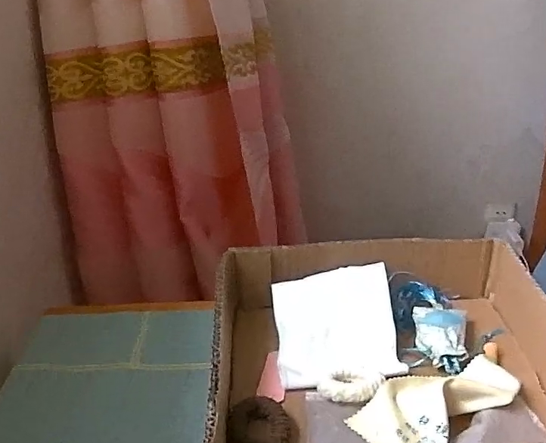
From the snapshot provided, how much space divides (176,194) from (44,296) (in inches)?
8.74

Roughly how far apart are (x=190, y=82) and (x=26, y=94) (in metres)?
0.203

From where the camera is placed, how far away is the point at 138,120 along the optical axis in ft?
2.303

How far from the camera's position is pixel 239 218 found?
798 mm

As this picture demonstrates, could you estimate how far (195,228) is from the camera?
2.506 ft

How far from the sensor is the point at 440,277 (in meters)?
0.493

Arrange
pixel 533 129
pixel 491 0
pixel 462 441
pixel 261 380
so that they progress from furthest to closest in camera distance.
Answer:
pixel 533 129, pixel 491 0, pixel 261 380, pixel 462 441

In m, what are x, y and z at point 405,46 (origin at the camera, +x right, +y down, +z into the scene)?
(0.275, -0.366, 1.099)

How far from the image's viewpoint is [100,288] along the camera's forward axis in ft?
2.510

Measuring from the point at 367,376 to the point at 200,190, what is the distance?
1.434 feet

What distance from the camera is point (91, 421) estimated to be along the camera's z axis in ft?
1.264

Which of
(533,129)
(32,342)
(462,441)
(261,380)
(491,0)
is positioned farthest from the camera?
(533,129)

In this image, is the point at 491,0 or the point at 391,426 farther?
the point at 491,0

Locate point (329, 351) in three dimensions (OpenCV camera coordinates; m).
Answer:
(0.043, 0.096, 0.416)

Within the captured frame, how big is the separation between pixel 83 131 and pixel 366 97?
2.073ft

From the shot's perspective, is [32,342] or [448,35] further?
[448,35]

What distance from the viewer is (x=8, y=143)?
56.7cm

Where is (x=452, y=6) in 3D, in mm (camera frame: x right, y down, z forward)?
(375, -457, 1070)

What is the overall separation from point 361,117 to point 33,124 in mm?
696

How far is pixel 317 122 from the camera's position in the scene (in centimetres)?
114.7

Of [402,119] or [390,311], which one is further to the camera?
[402,119]

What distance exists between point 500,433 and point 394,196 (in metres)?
0.936

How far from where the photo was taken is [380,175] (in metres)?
1.207
